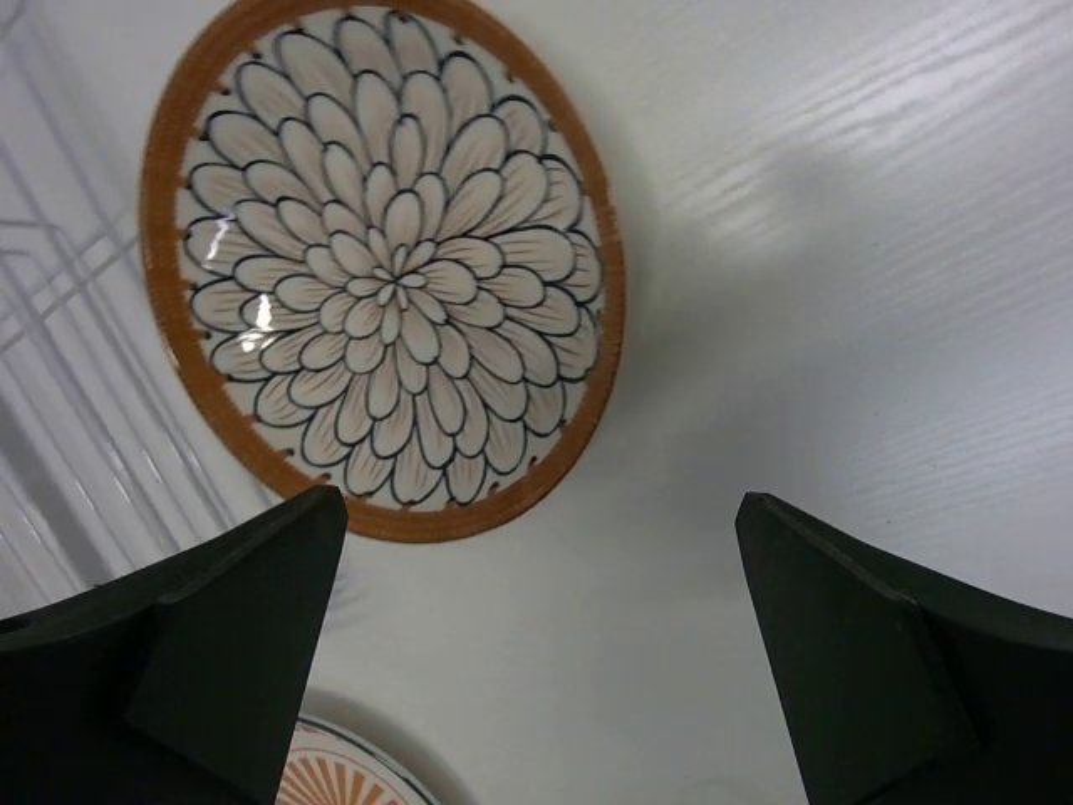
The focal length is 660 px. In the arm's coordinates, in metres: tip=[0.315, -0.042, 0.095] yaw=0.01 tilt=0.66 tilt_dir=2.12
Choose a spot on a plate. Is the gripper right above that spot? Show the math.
Plate: at (381, 247)
Spot straight below the gripper: (648, 387)
Offset right in the image: about -0.109 m
Offset up in the image: about 0.049 m
Image right, in the arm's axes = (cos(yaw), sin(yaw)) = (cos(0.01), sin(0.01)) = (1.000, 0.010)
Image up, in the arm's axes = (-sin(yaw), cos(yaw)) = (-0.010, 1.000)
Move = offset right * image right + offset up * image up = -0.109 * (1.000, 0.010) + 0.049 * (-0.010, 1.000) = (-0.109, 0.048) m
New position = tip + move = (0.315, -0.042) + (-0.109, 0.048) = (0.206, 0.006) m
Distance to move = sqrt((-0.109)^2 + 0.048^2) = 0.119 m
Lined up (within 0.02 m)? 0.119 >= 0.02, so no
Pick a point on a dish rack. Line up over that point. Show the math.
Dish rack: at (118, 478)
Spot straight below the gripper: (648, 387)
Offset right in the image: about -0.299 m
Offset up in the image: about -0.080 m
Image right, in the arm's axes = (cos(yaw), sin(yaw)) = (cos(0.01), sin(0.01)) = (1.000, 0.010)
Image up, in the arm's axes = (-sin(yaw), cos(yaw)) = (-0.010, 1.000)
Move = offset right * image right + offset up * image up = -0.299 * (1.000, 0.010) + (-0.080) * (-0.010, 1.000) = (-0.298, -0.083) m
New position = tip + move = (0.315, -0.042) + (-0.298, -0.083) = (0.017, -0.125) m
Distance to move = sqrt((-0.298)^2 + (-0.083)^2) = 0.309 m
Lined up to begin with (within 0.02 m)? 0.309 >= 0.02, so no
